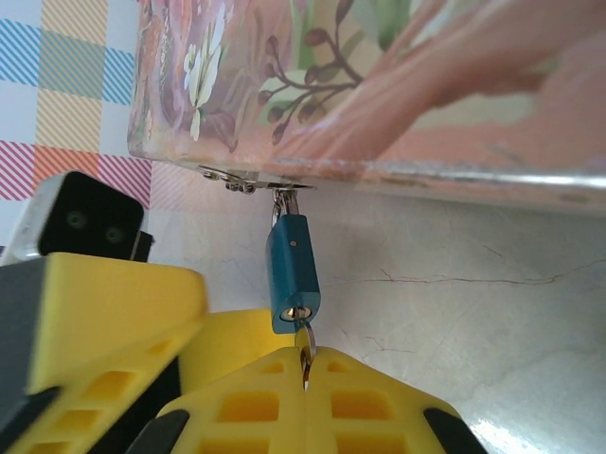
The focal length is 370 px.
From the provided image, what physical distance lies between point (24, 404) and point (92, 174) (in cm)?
62.0

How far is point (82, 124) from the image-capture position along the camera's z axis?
59.7 cm

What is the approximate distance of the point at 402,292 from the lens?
0.479 feet

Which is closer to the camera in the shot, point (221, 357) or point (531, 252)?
point (531, 252)

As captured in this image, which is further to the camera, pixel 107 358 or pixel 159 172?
pixel 159 172

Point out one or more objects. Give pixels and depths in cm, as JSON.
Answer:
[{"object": "thin grey key", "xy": [304, 342], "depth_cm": 9.0}, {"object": "small blue padlock", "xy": [292, 274], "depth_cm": 9.1}]

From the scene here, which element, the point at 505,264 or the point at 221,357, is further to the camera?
the point at 221,357

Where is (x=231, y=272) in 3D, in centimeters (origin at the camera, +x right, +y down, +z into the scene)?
(-5.3, 3.5, 29.4)

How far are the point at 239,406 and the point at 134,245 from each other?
0.443 feet

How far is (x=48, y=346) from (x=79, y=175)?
112mm

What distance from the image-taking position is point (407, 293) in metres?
0.144

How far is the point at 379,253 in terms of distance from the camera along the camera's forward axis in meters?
0.158

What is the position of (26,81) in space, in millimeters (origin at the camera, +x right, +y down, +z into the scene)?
(-409, -221, 554)

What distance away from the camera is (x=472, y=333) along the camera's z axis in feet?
0.394

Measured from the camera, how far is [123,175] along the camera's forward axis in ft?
2.083

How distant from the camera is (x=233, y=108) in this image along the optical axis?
8.6cm

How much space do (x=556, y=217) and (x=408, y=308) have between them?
0.201 feet

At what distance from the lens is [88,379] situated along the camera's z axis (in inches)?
3.14
